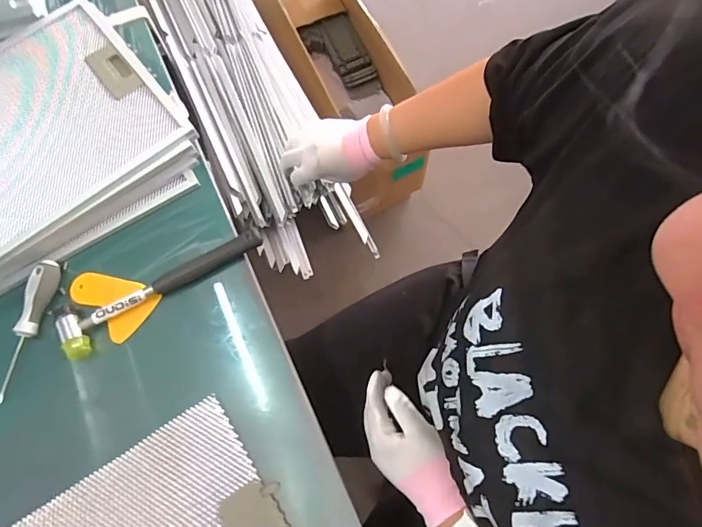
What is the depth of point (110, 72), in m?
0.55
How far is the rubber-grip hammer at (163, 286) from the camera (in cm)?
50.2
